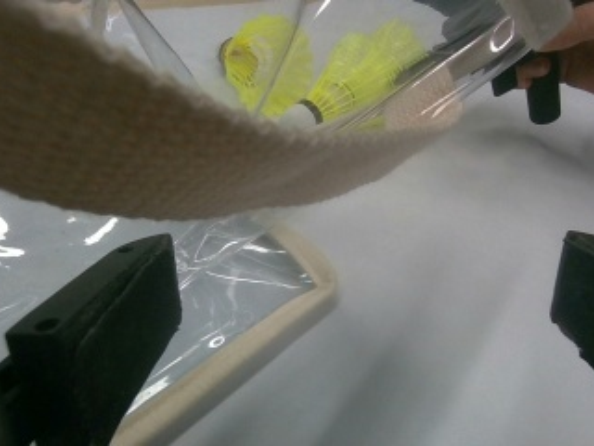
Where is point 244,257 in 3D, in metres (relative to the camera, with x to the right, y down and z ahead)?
(-0.024, 0.016, 0.186)

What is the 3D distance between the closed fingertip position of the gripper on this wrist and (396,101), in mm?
53

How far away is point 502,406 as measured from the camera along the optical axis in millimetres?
154

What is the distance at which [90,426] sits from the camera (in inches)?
2.53

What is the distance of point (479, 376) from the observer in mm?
162

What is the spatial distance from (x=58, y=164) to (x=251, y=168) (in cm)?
2.1

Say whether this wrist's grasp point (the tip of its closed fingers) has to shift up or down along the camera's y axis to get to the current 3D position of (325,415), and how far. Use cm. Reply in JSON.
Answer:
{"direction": "down", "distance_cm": 6.1}

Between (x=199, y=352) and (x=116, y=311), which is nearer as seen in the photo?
(x=116, y=311)

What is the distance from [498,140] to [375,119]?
0.227 meters

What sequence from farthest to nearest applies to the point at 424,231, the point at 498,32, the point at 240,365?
the point at 424,231 → the point at 240,365 → the point at 498,32

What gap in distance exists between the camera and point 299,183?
65 mm

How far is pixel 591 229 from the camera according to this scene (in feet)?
0.815

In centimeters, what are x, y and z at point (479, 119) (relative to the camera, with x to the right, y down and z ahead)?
(15.8, -8.9, 33.6)

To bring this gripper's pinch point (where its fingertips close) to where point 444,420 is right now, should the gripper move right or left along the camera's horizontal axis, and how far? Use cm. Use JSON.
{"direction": "right", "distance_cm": 3.8}

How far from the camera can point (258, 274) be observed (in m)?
0.181

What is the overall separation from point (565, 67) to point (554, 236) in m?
0.154

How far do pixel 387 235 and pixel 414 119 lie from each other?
0.101 metres

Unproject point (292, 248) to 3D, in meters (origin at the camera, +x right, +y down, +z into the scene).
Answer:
(-0.002, 0.012, 0.189)

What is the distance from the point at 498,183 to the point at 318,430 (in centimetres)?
21.1

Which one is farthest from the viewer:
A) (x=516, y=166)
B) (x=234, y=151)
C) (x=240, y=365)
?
(x=516, y=166)

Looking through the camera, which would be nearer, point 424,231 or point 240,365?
point 240,365

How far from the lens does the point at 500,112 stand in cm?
35.5

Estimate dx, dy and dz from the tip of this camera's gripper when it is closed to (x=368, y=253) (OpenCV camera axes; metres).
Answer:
(0.019, 0.008, 0.092)

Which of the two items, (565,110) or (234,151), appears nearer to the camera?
(234,151)

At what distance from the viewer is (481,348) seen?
17.2 cm

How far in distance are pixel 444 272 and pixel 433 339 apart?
0.139 feet

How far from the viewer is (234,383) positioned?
0.144m
